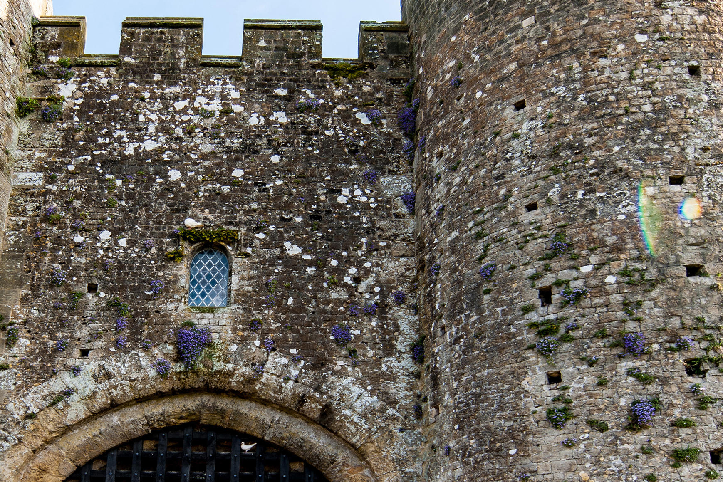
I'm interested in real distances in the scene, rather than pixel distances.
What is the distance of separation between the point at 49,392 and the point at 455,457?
5.25 m

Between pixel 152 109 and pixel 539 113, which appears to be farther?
pixel 152 109

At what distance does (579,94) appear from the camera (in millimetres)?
10597

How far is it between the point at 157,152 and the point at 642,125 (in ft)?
21.1

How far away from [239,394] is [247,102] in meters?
4.41

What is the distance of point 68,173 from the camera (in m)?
12.3

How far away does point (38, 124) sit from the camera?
12.5 metres

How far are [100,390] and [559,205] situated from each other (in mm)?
6177

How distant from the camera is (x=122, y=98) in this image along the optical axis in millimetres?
12839

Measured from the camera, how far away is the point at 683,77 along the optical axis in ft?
34.4

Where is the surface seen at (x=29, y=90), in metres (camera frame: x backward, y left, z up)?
(-12.71, 5.08, 2.33)

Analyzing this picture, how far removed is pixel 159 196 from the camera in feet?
40.3

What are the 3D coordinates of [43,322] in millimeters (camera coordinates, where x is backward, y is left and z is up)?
(-11423, 4366, -1121)

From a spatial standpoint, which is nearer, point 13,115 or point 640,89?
point 640,89

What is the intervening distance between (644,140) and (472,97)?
2.26m

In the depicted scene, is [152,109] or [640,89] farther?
[152,109]

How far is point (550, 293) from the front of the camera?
10.2 metres

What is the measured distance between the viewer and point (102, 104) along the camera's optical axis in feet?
42.0

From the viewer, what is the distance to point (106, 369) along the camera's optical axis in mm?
11257

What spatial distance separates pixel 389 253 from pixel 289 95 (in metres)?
2.92

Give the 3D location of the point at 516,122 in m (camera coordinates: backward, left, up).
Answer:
(-10.97, -1.81, 1.43)
